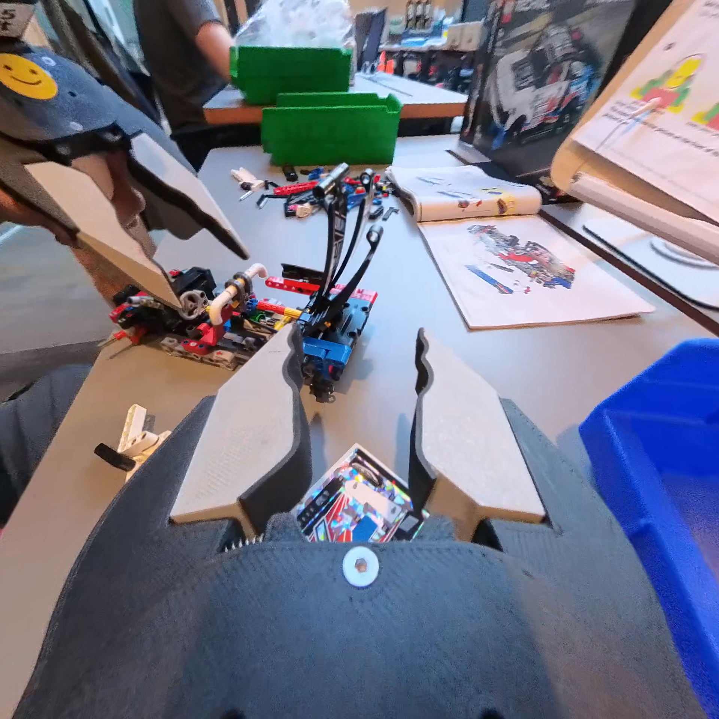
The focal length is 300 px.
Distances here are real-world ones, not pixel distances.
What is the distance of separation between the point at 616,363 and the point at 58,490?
43.9 cm

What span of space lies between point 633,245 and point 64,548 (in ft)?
2.113

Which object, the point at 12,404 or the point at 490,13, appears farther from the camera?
the point at 490,13

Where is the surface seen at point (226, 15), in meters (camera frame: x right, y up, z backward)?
(-1.532, 3.963, -3.472)

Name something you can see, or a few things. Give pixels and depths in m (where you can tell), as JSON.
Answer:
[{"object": "sticker sheet", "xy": [358, 506], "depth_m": 0.188}, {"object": "blue bin", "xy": [661, 467]}, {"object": "car", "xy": [233, 315], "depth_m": 0.252}, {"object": "open instruction booklet", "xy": [525, 272], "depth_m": 0.367}]

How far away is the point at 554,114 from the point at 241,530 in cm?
71.5

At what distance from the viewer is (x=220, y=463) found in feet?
0.234

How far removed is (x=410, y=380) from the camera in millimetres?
257

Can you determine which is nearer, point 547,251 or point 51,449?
point 51,449

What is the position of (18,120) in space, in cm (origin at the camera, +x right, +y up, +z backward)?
(-18.7, 13.1, -16.6)

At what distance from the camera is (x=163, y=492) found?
6.5 centimetres

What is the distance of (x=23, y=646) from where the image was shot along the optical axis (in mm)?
145

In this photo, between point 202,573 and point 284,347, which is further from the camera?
point 284,347

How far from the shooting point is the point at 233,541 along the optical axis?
6.1cm

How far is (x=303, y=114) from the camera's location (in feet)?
1.948

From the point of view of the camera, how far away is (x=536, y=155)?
548 millimetres

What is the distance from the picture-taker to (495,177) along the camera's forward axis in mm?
611

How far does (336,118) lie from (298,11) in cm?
34.9
